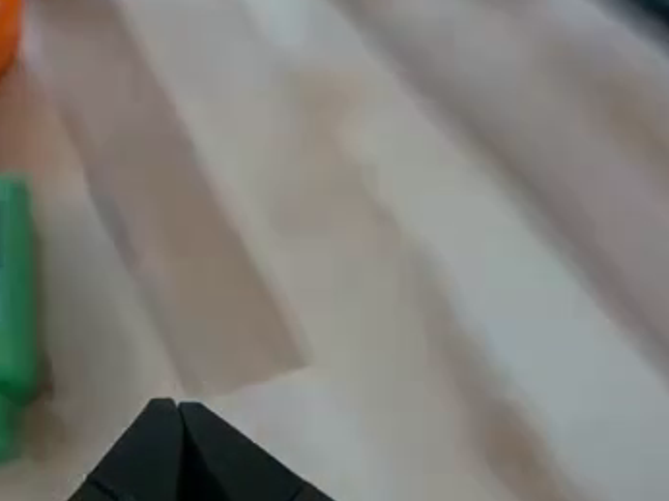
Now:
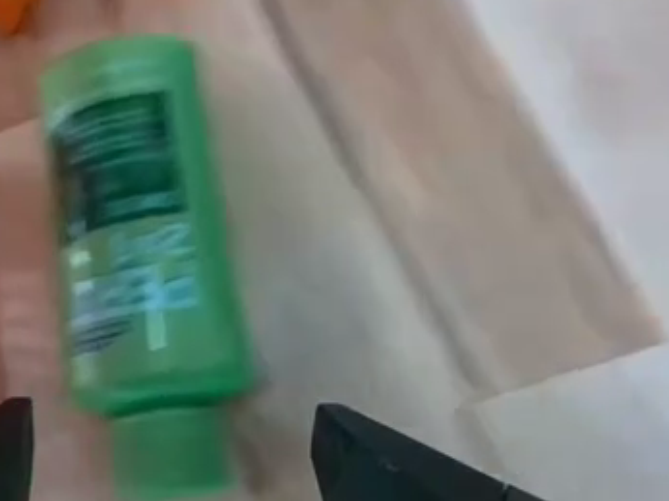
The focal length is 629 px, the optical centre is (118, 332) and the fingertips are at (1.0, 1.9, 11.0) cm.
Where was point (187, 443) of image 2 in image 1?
out of view
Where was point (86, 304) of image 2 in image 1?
out of view
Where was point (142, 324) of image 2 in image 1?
out of view
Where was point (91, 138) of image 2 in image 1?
out of view
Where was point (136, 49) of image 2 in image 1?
out of view
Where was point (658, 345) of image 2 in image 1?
[308, 366]
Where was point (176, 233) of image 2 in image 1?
out of view
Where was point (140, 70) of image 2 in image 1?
out of view
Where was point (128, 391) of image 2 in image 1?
out of view
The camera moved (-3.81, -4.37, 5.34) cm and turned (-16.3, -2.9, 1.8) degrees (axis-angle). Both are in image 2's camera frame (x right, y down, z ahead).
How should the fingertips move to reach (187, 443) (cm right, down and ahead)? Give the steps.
Same point in image 1: out of view, so can't triangulate
Depth by eye ≈ 11.1 cm
Right of the camera = (x − centre x) × depth / focal length = (187 − 118) × 11.1 / 629 = 1.2 cm
Down from the camera = (y − centre y) × depth / focal length = (443 − 332) × 11.1 / 629 = 2.0 cm
Offset = (right, down, depth) − fingertips = (1.2, 2.0, 11.1) − (1.0, 1.9, 11.0) = (0.2, 0.1, 0.1) cm
If I closed now, would that point be between the fingertips? yes
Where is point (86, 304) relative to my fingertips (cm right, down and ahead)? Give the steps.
Same point in image 1: out of view, so can't triangulate
Depth by eye ≈ 10.9 cm
Right of the camera = (x − centre x) × depth / focal length = (86 − 118) × 10.9 / 629 = -0.6 cm
Down from the camera = (y − centre y) × depth / focal length = (304 − 332) × 10.9 / 629 = -0.5 cm
Offset = (right, down, depth) − fingertips = (-0.6, -0.5, 10.9) − (1.0, 1.9, 11.0) = (-1.6, -2.4, -0.1) cm
If I closed now, would that point be between the fingertips? no
